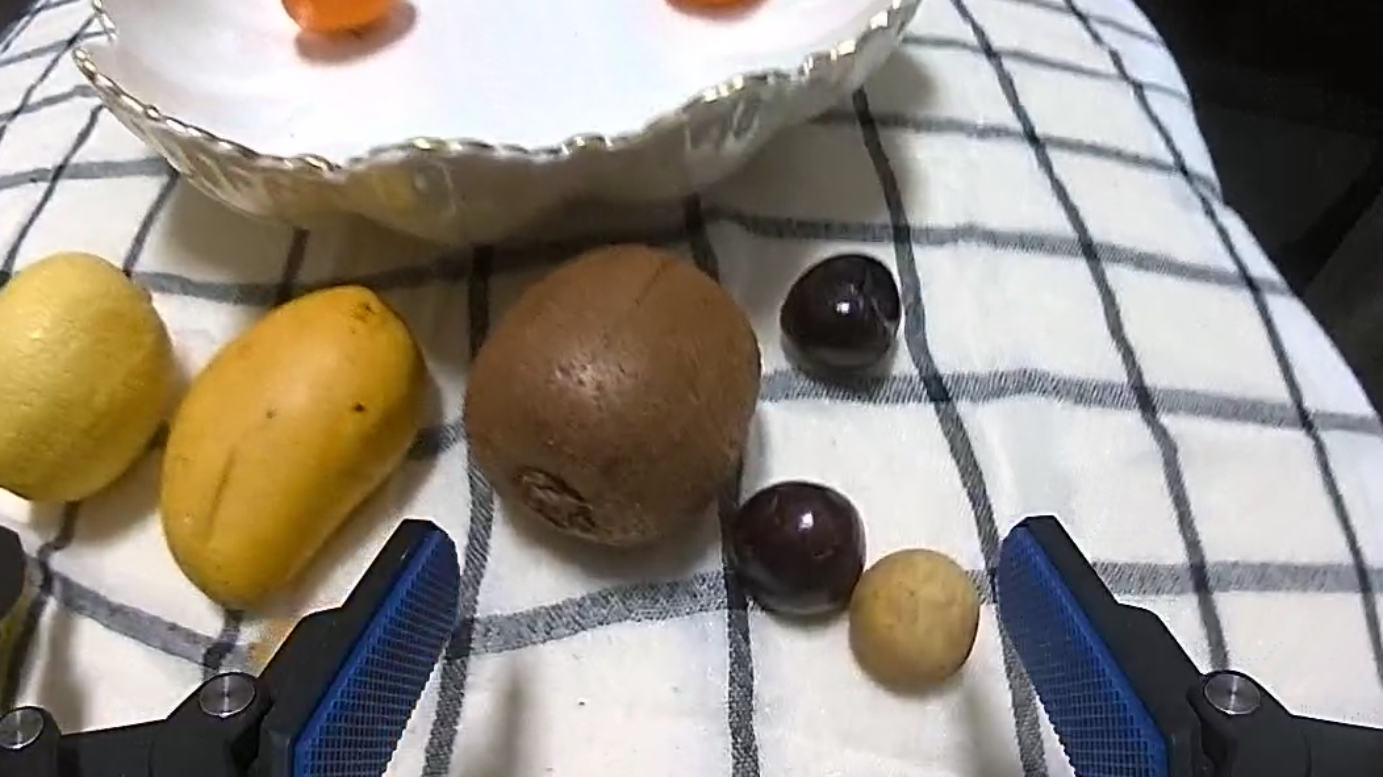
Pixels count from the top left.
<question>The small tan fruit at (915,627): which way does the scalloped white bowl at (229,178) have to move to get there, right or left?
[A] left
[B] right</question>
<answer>[B]</answer>
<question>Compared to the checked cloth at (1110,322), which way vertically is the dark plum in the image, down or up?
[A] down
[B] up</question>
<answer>[A]</answer>
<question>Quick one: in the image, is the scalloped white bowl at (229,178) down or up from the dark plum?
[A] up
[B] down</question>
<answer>[A]</answer>
